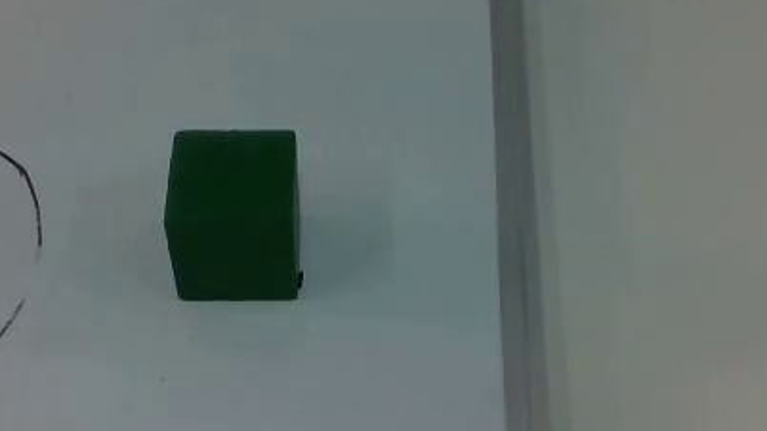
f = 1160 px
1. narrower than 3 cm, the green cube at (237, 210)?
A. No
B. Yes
A.
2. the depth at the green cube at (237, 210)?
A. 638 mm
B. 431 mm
B.
